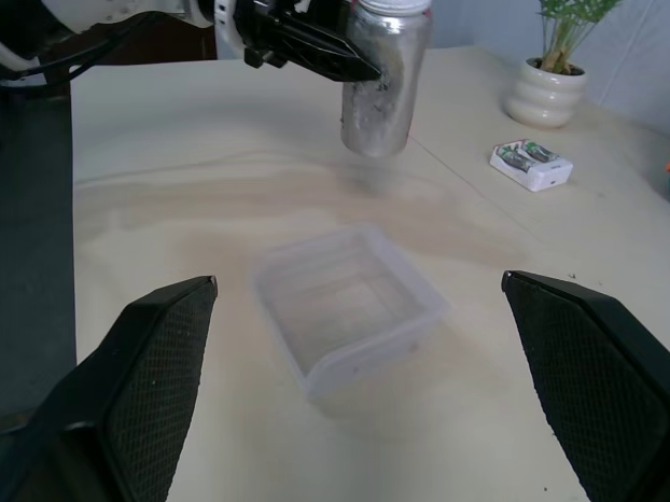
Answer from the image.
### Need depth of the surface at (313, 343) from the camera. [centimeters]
30.2 cm

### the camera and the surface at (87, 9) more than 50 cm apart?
no

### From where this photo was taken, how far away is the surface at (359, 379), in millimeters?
284 mm

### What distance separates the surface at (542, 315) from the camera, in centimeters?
8.7 cm

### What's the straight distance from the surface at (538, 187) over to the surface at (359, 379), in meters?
0.354 m

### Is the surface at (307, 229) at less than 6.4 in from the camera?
no

